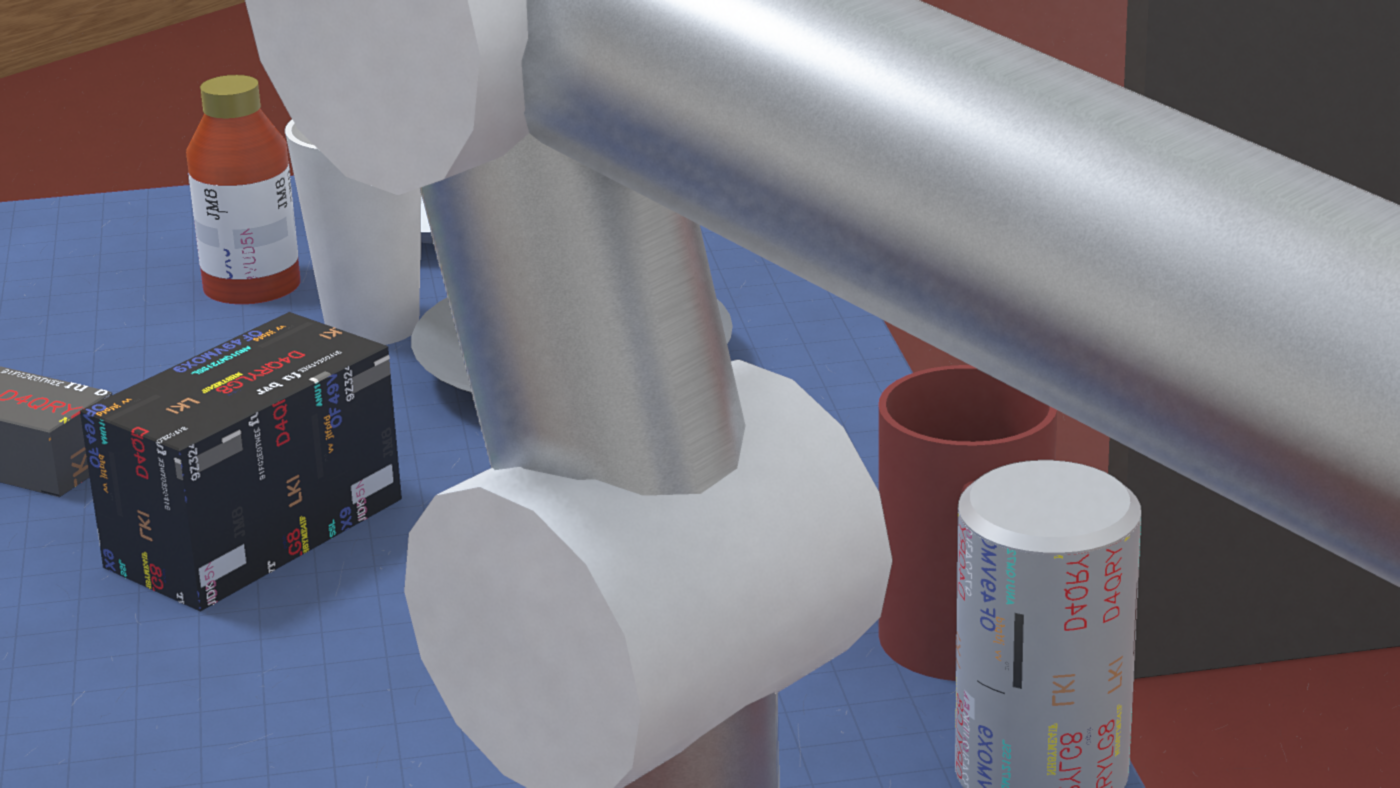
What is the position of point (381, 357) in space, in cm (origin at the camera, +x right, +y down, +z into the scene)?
(-14.3, -1.6, 122.3)

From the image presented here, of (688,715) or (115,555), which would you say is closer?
(688,715)

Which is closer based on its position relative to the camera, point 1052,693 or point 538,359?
point 538,359

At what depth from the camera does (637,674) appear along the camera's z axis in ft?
2.48

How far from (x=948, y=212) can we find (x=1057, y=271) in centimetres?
3.3

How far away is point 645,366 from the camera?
2.531 feet

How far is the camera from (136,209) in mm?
1587

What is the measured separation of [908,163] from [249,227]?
33.44 inches

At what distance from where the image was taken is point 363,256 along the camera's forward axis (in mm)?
1382

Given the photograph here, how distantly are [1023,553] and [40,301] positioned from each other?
0.70 metres

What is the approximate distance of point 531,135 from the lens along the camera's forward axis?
0.75 meters

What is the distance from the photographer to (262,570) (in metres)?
1.20

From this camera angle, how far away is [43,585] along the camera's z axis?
120.0cm

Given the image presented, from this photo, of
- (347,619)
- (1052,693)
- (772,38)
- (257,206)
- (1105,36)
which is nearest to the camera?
(772,38)

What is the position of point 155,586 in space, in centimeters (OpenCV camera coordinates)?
(-23.8, 8.4, 118.9)

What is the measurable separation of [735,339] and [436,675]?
23.55 inches

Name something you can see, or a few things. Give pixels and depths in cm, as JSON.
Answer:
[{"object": "can", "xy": [1046, 627], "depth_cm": 97.7}, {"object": "bottle", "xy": [241, 197], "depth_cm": 143.5}]

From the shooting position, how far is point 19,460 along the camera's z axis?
1274 millimetres
